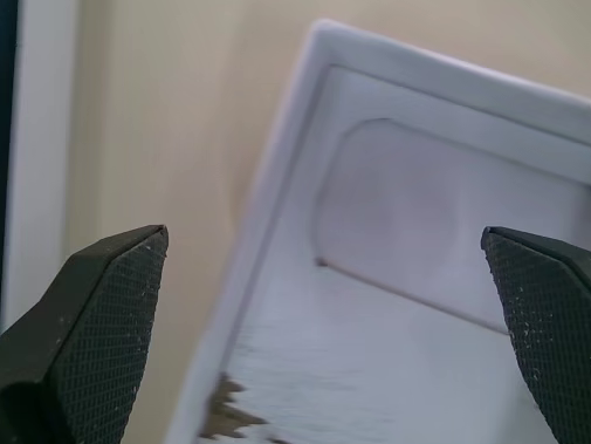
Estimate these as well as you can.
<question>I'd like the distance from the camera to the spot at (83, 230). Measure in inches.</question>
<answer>5.4 inches</answer>
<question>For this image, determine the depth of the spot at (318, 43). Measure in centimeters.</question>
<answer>11.5 centimeters</answer>
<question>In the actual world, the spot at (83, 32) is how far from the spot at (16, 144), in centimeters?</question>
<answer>3.8 centimeters</answer>
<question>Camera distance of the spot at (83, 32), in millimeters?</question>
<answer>132 millimeters</answer>
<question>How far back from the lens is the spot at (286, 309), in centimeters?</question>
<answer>13.0 centimeters</answer>
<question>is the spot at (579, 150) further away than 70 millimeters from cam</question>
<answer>Yes</answer>
